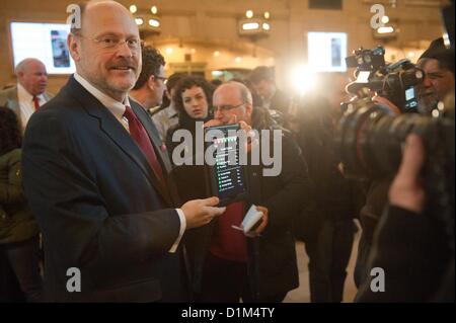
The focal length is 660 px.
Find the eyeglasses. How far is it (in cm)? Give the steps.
Position in the image: (115, 42)
Opposite edges: (75, 34), (140, 45)
Apparent size = sqrt((140 - 75)^2 + (45 - 34)^2) = 66 px
True size ≈ 16.7 cm
Depth = focal length * true size / apparent size = 660 * 16.7 / 66 = 167.0 cm
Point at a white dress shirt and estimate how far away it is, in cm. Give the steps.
Position in the image: (123, 119)
Opposite edges: (76, 73), (181, 237)
Apparent size = sqrt((181 - 76)^2 + (237 - 73)^2) = 195 px
True size ≈ 50.6 cm
Depth = focal length * true size / apparent size = 660 * 50.6 / 195 = 171.3 cm
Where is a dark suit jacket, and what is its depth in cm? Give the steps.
Position in the image: (99, 203)
Opposite edges: (59, 93), (136, 300)
Apparent size = sqrt((136 - 59)^2 + (300 - 93)^2) = 221 px
True size ≈ 52.7 cm
Depth = focal length * true size / apparent size = 660 * 52.7 / 221 = 157.4 cm
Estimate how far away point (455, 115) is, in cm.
115.4
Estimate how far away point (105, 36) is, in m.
1.677
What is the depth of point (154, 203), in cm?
169.0
